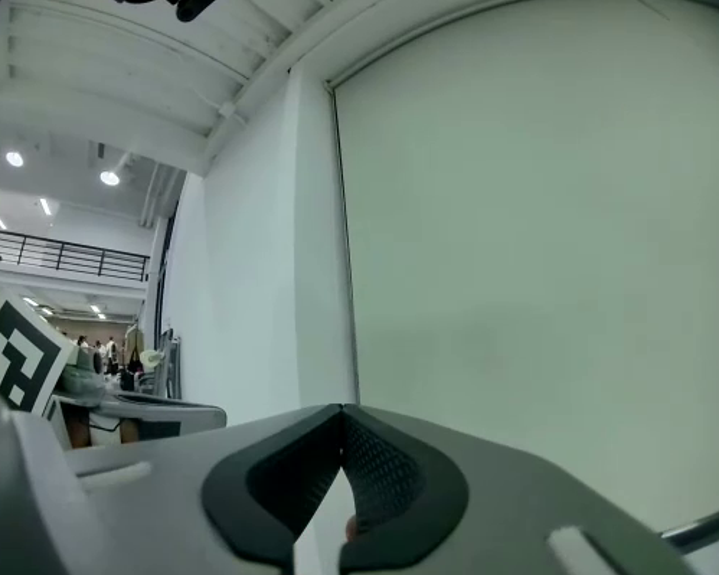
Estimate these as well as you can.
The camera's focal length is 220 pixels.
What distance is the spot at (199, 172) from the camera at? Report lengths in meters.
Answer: roughly 1.33 meters
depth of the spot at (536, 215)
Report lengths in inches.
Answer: roughly 15 inches
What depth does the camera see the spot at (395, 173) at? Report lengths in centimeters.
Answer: roughly 62 centimeters
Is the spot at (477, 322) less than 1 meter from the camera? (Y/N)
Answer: Y
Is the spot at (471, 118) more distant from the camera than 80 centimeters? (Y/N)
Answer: N
